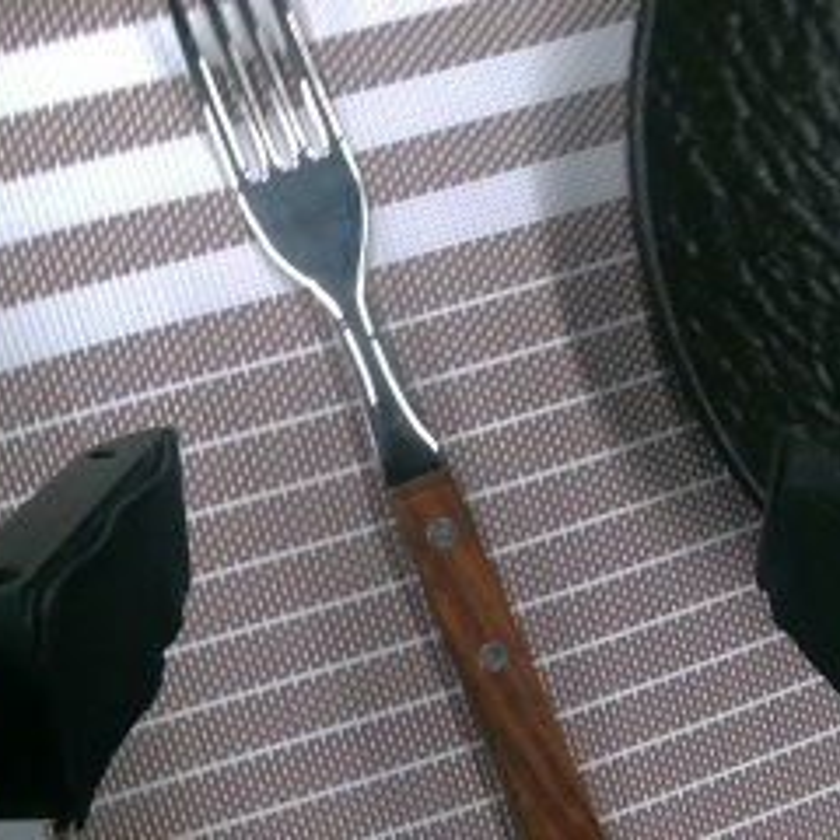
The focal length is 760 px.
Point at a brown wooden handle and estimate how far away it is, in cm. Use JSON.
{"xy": [540, 778], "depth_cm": 15.7}
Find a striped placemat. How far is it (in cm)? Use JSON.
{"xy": [78, 306], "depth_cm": 14.6}
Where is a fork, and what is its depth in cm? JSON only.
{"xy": [281, 152], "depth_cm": 14.7}
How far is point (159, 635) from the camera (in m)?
0.09
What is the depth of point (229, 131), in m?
0.15
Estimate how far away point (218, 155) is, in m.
0.15
